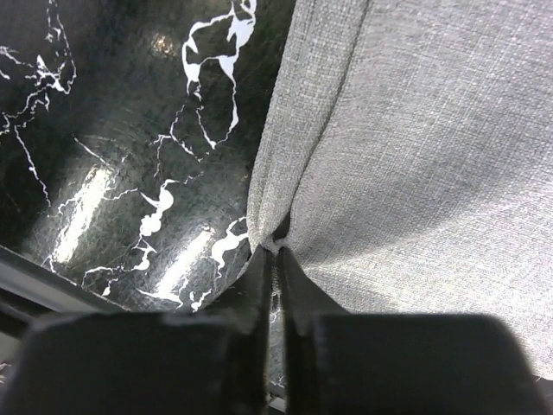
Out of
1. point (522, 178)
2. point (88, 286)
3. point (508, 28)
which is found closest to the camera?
point (508, 28)

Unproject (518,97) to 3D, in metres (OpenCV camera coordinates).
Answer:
(0.076, -0.036, 0.106)

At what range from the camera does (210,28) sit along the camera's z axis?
0.341ft

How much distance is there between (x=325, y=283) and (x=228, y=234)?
1.95 inches

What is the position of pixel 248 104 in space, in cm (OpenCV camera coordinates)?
(-1.1, -3.7, 11.7)

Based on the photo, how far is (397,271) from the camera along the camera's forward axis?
149mm

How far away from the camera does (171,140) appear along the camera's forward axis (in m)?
0.126

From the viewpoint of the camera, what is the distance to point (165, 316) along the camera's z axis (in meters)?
0.034

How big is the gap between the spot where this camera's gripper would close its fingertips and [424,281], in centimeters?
6.8

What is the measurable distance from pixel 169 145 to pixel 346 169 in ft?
0.220

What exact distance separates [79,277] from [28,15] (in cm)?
12.0

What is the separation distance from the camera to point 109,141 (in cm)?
12.8

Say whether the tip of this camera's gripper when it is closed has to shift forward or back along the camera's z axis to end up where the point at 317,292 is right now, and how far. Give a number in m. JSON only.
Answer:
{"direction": "back", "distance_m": 0.056}

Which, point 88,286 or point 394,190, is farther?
point 88,286

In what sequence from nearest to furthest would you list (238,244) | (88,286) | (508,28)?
(508,28)
(238,244)
(88,286)

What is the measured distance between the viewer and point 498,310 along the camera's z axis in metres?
0.159

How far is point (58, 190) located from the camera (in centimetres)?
14.3

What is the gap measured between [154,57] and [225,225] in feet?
0.228

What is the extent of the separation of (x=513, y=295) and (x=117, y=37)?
190mm

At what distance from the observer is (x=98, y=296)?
0.591ft

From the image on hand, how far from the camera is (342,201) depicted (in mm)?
131

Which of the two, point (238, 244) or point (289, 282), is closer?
point (289, 282)

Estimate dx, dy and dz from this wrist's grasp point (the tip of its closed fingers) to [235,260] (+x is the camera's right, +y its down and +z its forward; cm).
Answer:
(-1.9, 0.4, 0.9)

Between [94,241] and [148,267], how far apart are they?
0.089 feet

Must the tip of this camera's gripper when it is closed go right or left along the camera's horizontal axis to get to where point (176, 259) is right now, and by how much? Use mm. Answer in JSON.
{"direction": "left", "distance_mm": 47}

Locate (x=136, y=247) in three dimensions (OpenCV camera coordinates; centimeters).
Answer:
(-6.7, 1.7, 15.8)
